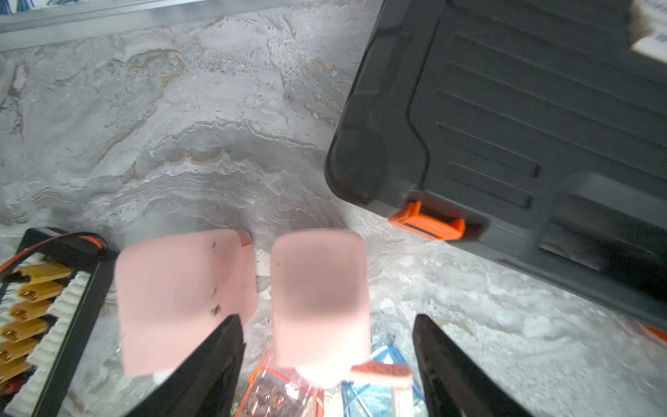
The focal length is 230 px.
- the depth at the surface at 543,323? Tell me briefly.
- Its depth is about 19.1 centimeters.
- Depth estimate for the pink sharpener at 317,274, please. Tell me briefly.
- It's about 12.2 centimeters away.
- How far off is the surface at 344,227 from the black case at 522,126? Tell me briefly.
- Around 13.3 centimeters.
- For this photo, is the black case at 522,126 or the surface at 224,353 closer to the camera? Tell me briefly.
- I'd say the surface at 224,353.
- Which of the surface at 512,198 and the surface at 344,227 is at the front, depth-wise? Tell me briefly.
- The surface at 512,198 is closer.
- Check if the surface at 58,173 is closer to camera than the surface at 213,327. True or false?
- false
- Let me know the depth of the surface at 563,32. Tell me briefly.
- 13.5 centimeters from the camera.
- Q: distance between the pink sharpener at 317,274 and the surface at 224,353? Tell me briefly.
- I get 5.3 centimeters.
